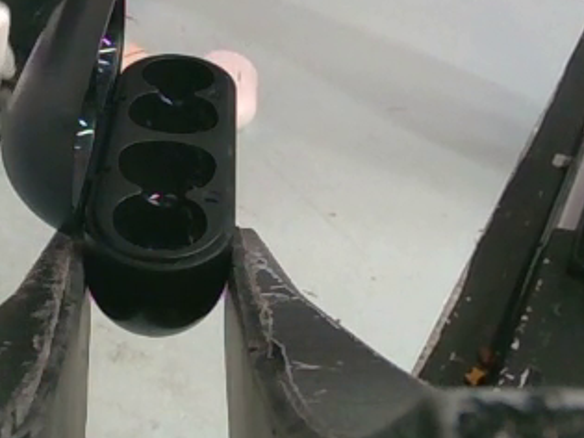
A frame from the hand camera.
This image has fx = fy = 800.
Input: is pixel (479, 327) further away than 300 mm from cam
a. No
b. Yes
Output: b
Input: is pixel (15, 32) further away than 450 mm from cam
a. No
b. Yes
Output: a
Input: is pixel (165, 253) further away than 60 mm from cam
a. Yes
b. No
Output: a
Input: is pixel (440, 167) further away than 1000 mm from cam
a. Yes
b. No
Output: b
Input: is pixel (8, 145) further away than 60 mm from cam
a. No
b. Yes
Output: b
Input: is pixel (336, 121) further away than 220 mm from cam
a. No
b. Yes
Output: b
